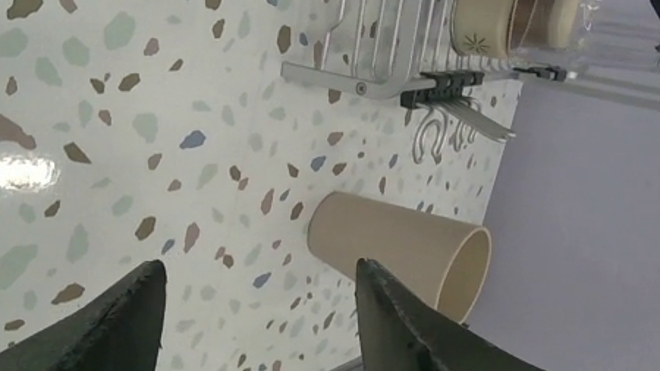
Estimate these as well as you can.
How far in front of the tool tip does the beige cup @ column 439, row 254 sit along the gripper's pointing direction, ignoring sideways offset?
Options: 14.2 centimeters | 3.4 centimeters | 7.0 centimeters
14.2 centimeters
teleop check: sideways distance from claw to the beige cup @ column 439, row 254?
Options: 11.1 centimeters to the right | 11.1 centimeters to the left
11.1 centimeters to the right
